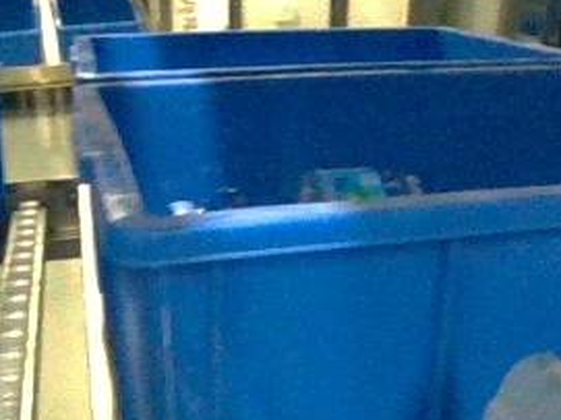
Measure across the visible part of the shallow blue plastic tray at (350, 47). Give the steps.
Actual span ≈ 46.5 cm
Edges: (71, 58), (516, 42)
Span in the image = √((516 - 71)² + (58 - 42)²) = 445 px
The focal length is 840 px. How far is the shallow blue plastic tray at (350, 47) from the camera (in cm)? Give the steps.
Distance from the camera = focal length · actual span / span in the image = 840 · 46.5 / 445 = 87.8 cm
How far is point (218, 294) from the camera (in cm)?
33.0
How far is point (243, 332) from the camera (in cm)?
34.0
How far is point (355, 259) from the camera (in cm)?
33.7
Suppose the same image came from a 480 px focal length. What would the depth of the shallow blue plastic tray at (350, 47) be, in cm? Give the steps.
Distance from the camera = focal length · actual span / span in the image = 480 · 46.5 / 445 = 50.2 cm
